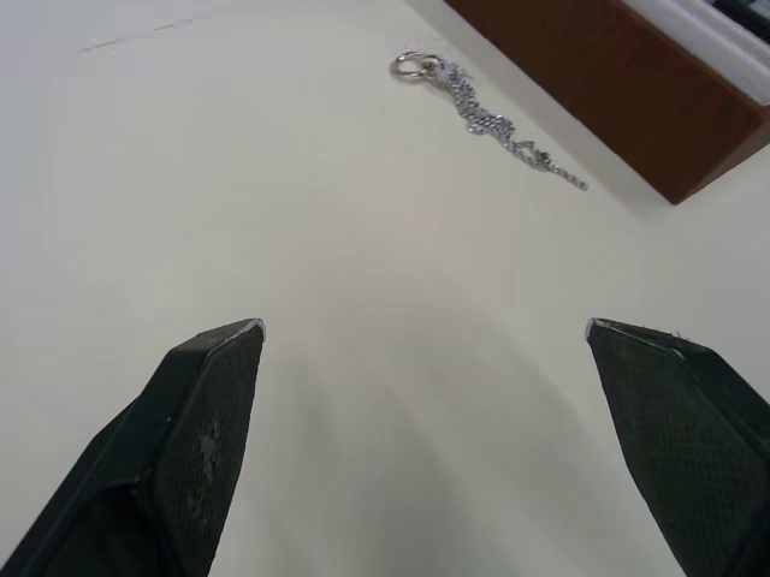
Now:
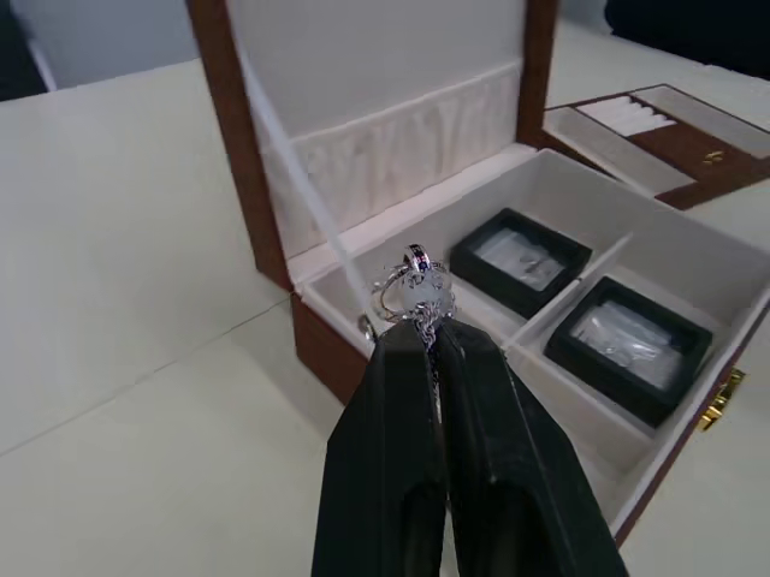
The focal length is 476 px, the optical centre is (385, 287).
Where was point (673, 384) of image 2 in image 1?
out of view
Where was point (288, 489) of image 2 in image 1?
[437, 91]
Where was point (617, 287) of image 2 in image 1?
out of view
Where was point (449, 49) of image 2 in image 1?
out of view
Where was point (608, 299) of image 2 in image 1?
out of view
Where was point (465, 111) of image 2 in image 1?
out of view
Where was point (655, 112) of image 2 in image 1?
out of view
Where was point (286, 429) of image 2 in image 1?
[432, 52]
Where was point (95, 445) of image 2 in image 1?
[251, 36]
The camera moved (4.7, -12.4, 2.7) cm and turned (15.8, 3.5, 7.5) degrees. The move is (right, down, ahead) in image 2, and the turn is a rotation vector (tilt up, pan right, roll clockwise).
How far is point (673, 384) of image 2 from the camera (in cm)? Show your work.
Same point in image 1: out of view, so can't triangulate
Depth ≈ 24.6 cm
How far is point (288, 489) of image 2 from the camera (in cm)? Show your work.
Same point in image 1: (437, 91)
Lens distortion: small
With the camera's turn undone = (437, 91) rotated by (-15.8, -3.5, -7.5) degrees = (389, 229)
Parallax in y = 229 − 489 = -260 px
Pixels from centre = 229 − 287 = -58 px
Depth = (focal length × move down − pixels from centre × move ahead) / parallax = (476 × (-12.4) − (-58) × 2.7) / (-260) = (-5902.4 − (-156.6)) / (-260) = -5745.8 / (-260) = 22.1 cm
